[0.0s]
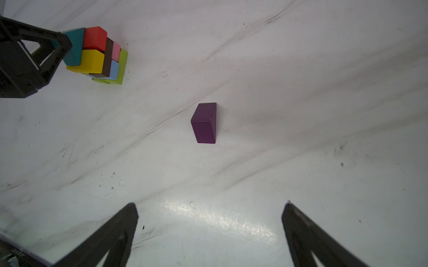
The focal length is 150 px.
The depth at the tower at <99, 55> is 0.236 meters.
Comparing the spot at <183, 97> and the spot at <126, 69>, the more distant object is the spot at <126, 69>.
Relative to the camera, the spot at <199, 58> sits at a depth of 0.242 meters.
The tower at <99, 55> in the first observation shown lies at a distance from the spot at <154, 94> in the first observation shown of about 0.097 meters.
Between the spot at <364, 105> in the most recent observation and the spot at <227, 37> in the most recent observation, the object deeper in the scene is the spot at <227, 37> in the most recent observation.
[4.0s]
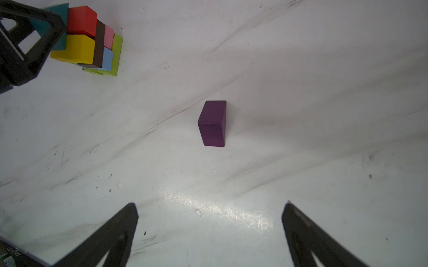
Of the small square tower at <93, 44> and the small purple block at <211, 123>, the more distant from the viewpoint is the small square tower.
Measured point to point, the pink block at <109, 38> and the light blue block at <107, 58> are 0.028 meters apart.
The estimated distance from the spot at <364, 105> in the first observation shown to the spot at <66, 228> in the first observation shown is 0.525 meters.
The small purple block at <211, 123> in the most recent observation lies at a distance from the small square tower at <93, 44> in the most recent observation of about 0.194 meters.
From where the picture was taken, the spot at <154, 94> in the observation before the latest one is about 0.262 meters away.
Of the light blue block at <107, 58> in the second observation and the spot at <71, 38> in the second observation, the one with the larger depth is the light blue block at <107, 58> in the second observation.
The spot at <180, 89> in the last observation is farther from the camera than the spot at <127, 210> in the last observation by 0.133 meters.
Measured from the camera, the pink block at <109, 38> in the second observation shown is 0.228 meters away.
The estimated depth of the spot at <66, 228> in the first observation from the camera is 0.298 meters.
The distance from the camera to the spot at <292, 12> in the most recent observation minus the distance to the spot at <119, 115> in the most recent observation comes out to -0.071 meters.
